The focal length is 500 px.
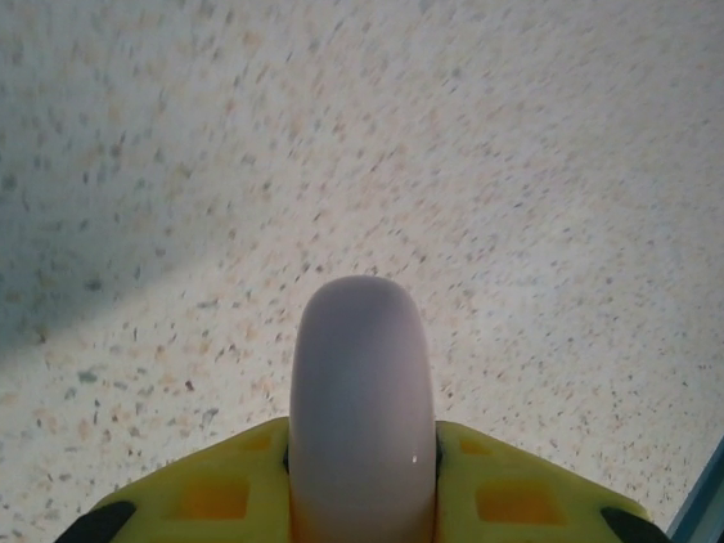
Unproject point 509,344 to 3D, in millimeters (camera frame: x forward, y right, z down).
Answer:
(235, 69, 34)

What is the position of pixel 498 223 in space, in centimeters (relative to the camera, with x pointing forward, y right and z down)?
(23.4, 6.4, -2.3)

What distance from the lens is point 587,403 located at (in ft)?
0.864

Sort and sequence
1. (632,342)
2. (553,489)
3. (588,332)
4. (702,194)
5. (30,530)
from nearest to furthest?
1. (553,489)
2. (30,530)
3. (588,332)
4. (632,342)
5. (702,194)

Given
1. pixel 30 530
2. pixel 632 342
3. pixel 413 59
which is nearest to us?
pixel 30 530

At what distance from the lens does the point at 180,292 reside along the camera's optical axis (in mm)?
158

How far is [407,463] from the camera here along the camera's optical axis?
0.065 metres

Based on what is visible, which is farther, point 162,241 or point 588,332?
point 588,332

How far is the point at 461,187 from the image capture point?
223 mm

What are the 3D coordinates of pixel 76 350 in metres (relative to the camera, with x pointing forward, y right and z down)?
(0.143, -0.082, 0.023)

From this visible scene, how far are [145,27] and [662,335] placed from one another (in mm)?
315

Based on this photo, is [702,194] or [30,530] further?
[702,194]

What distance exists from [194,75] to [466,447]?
0.145 m

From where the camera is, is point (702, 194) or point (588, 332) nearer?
point (588, 332)

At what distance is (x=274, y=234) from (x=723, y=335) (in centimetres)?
33.3

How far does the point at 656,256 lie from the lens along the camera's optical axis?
0.306 metres

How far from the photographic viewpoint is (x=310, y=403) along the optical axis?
0.066 metres

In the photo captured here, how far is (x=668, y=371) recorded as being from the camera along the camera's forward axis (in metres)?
0.306

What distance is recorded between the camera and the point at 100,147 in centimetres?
14.8

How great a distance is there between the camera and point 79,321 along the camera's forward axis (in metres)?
0.143

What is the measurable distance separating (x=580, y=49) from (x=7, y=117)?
272 mm

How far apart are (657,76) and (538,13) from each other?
0.114 metres

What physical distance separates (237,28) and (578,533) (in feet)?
0.576
